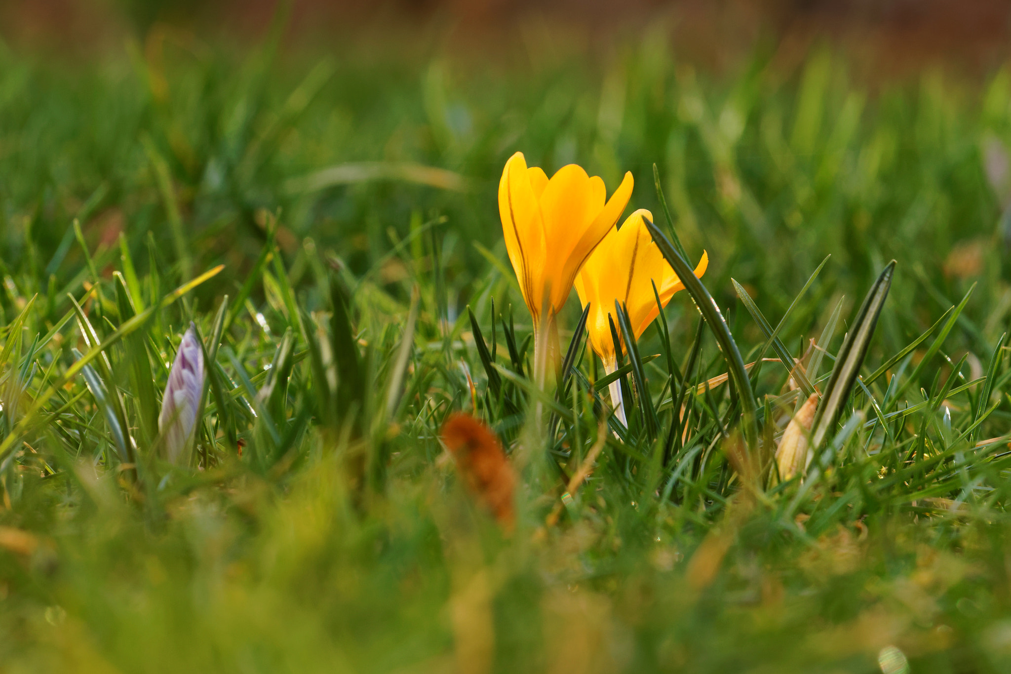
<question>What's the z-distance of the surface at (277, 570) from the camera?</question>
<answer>218 mm.</answer>
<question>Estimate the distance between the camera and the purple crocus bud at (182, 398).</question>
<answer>263 mm.</answer>
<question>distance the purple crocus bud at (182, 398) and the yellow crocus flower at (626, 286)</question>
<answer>97 mm.</answer>
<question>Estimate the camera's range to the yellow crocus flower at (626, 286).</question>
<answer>274 mm.</answer>
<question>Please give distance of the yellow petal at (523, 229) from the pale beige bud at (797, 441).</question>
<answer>72 mm.</answer>
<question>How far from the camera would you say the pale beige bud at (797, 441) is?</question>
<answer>265 mm.</answer>
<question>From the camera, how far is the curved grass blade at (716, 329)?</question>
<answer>262 mm.</answer>
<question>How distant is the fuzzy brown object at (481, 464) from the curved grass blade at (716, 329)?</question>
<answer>60 mm.</answer>
